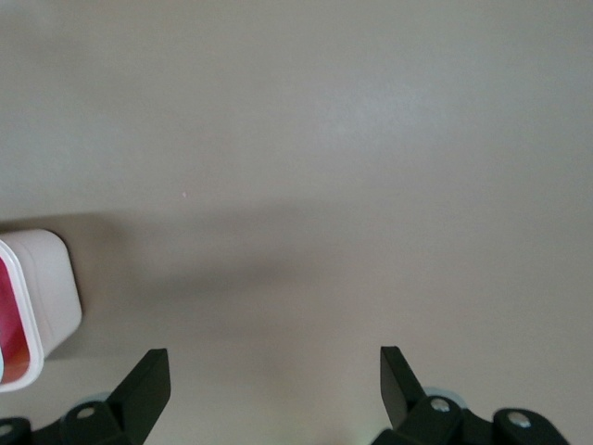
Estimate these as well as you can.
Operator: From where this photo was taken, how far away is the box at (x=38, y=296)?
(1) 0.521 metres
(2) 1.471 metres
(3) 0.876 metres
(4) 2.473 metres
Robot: 1
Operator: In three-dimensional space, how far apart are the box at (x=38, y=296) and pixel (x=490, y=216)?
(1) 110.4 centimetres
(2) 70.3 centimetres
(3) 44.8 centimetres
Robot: 2
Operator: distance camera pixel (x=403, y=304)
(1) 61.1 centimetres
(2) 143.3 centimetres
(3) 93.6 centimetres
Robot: 1
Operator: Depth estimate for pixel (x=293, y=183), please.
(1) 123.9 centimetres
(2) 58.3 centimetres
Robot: 2
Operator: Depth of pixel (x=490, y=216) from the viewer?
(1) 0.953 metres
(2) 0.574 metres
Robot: 2
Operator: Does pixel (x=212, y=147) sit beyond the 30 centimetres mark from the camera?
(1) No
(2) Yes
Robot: 2
